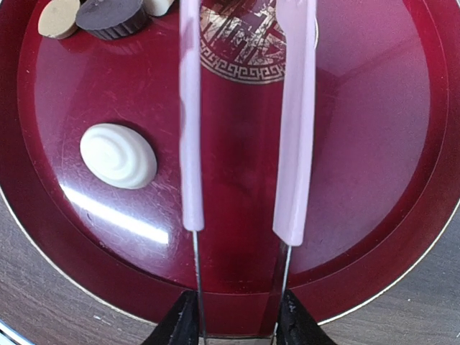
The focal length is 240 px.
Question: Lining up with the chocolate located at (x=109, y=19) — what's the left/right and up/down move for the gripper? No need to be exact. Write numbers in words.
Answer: Fifty-seven millimetres left; one hundred fifteen millimetres up.

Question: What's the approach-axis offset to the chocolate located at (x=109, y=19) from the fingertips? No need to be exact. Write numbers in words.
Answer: Forty-two millimetres.

